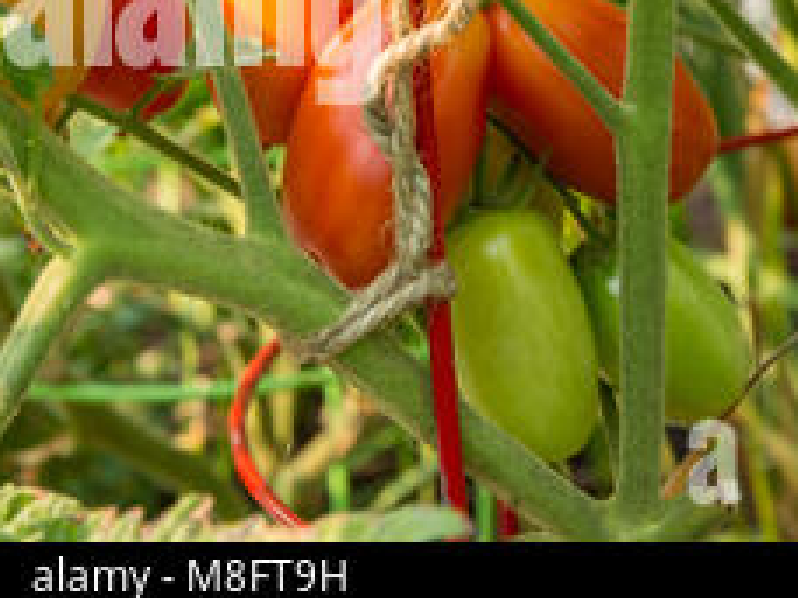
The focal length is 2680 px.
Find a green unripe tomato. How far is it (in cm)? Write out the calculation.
Location: (523, 333)
Opposite edges: (491, 211), (558, 459)
Size in pixels = √((558 - 491)² + (459 - 211)²) = 257 px
Actual size ≈ 5.7 cm
Distance from the camera = focal length · actual size / size in pixels = 2680 · 5.7 / 257 = 59.4 cm
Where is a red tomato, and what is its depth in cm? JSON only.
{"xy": [355, 159], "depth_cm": 58.1}
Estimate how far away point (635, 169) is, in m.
0.566
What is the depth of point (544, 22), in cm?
61.4
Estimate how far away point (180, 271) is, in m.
0.547
